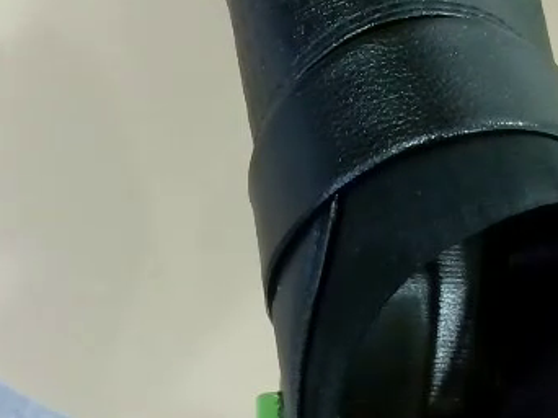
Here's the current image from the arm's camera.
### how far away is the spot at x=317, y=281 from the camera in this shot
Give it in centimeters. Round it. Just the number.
9

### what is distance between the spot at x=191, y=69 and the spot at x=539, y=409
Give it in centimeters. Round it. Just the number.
25

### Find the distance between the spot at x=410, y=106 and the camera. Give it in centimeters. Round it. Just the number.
9

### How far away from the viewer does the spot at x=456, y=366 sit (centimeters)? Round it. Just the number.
14

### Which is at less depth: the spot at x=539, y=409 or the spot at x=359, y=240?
spot at x=359, y=240

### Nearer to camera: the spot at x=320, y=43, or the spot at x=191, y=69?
spot at x=320, y=43

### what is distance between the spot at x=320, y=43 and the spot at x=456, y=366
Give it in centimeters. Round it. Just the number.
8

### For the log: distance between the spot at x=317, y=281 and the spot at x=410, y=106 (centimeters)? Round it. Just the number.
3

